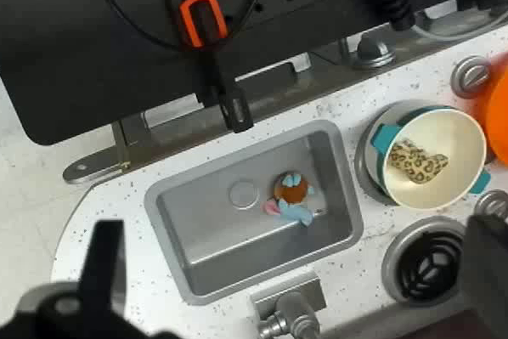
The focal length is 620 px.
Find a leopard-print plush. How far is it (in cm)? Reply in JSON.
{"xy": [409, 157], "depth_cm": 74.9}
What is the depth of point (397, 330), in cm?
88.8
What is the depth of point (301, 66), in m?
0.86
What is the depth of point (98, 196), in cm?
75.9
